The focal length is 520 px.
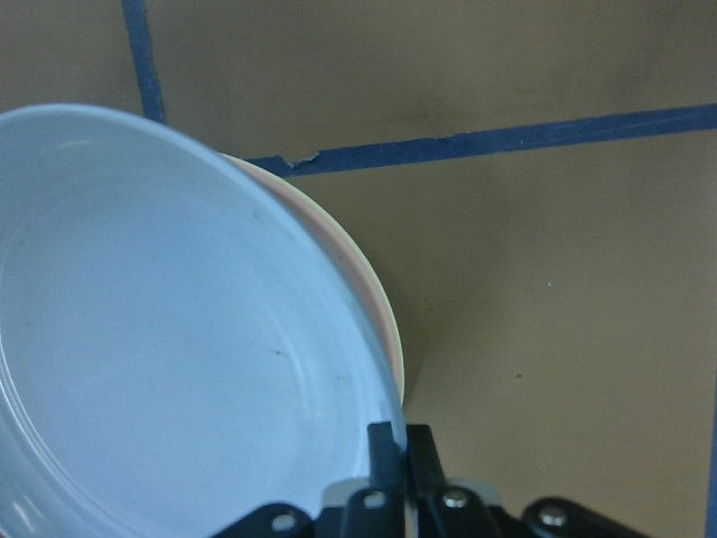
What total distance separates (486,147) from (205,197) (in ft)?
0.397

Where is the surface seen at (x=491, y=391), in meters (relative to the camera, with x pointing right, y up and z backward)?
(0.062, -0.059, -0.250)

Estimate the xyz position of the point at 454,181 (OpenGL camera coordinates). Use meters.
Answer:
(0.040, 0.038, -0.226)

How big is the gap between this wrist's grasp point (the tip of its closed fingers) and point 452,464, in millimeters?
116

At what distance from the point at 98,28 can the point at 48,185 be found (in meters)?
0.101

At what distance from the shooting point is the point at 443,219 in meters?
0.231

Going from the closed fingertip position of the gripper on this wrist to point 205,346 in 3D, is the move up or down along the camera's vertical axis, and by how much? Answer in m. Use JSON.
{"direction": "up", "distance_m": 0.031}

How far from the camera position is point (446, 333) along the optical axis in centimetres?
24.4

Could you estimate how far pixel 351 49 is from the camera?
0.217m

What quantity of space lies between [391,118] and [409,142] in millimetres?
13

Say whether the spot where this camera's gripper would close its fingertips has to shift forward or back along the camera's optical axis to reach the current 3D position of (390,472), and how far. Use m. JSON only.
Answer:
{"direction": "back", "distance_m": 0.033}

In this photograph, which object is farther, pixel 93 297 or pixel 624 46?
pixel 624 46

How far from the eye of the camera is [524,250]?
0.756ft

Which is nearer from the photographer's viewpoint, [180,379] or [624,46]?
[180,379]

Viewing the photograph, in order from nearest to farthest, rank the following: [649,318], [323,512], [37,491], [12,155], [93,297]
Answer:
[323,512] < [12,155] < [93,297] < [37,491] < [649,318]

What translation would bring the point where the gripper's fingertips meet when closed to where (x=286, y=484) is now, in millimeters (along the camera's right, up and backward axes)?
(-38, -20, -27)

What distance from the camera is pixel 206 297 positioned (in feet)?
0.566

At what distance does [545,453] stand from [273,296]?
0.550ft

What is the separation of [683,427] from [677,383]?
2.3 cm

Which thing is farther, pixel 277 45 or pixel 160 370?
pixel 277 45

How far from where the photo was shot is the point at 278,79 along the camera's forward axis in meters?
0.223

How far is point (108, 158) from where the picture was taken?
158mm

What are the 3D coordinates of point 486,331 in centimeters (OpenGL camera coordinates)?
(5.9, -2.9, -24.2)

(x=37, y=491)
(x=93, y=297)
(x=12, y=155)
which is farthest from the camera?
(x=37, y=491)

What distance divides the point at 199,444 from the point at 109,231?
82mm

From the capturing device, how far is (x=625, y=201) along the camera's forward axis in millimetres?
220

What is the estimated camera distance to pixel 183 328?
0.177m
